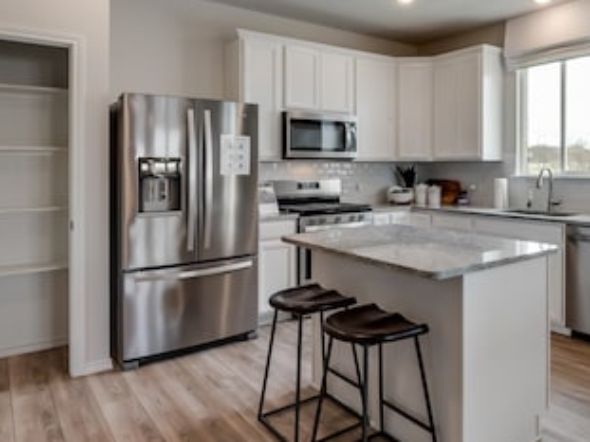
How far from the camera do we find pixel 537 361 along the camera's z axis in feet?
7.65

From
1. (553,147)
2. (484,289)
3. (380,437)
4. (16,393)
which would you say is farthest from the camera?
(553,147)

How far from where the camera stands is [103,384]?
354 cm

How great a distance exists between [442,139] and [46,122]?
3.37 m

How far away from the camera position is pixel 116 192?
3732 millimetres

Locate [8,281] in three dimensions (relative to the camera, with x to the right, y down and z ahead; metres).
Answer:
(-1.88, 0.37, 4.16)

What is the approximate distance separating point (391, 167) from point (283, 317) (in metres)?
2.10

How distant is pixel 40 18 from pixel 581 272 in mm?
3943

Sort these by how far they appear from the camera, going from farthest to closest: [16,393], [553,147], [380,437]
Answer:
[553,147], [16,393], [380,437]

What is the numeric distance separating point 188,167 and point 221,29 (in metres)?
1.71

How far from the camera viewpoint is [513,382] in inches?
88.3

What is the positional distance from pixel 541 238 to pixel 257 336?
7.63 ft

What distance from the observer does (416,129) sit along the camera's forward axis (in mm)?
5242

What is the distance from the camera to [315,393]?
10.3 feet

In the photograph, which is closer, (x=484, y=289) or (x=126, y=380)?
(x=484, y=289)

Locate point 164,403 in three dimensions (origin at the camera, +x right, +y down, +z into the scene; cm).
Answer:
(-66, 98, 320)

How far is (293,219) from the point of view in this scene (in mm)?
4431

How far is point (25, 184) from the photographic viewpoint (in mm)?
4169

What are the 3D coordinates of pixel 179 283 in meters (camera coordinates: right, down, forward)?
(-0.72, 0.40, 3.83)

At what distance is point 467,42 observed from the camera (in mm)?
5089

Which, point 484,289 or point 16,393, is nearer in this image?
point 484,289

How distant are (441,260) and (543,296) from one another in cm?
69

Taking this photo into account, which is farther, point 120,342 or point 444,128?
point 444,128
